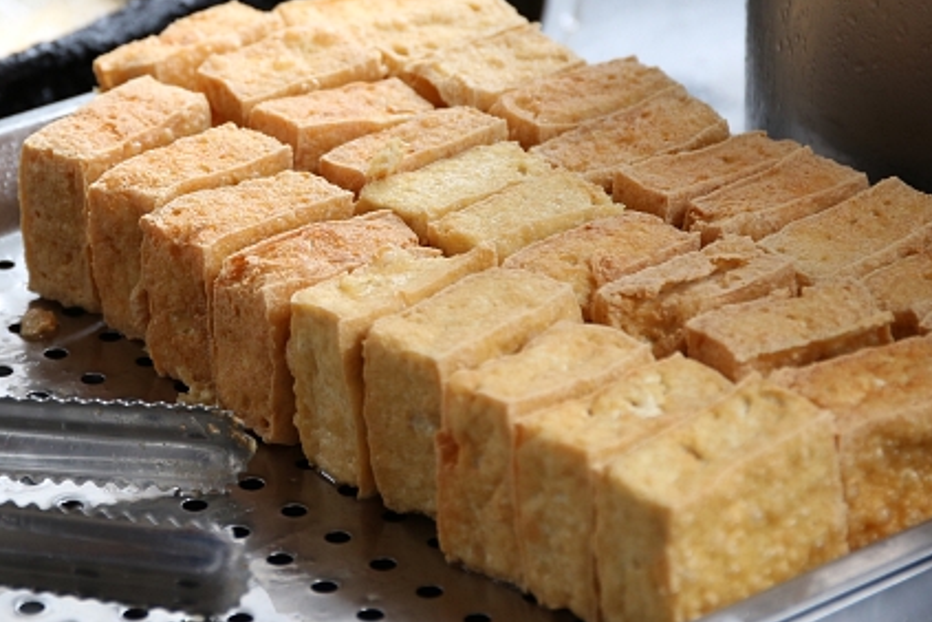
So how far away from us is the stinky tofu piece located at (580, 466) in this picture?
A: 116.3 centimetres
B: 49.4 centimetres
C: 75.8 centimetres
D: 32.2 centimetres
C
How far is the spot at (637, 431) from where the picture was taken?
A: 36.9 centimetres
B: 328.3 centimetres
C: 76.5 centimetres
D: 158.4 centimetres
C
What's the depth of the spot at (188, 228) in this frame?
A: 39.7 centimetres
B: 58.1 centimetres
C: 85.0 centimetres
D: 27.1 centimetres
C
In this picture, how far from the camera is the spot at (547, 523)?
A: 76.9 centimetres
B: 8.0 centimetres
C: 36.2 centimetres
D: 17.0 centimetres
A
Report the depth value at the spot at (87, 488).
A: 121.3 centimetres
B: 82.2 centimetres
B
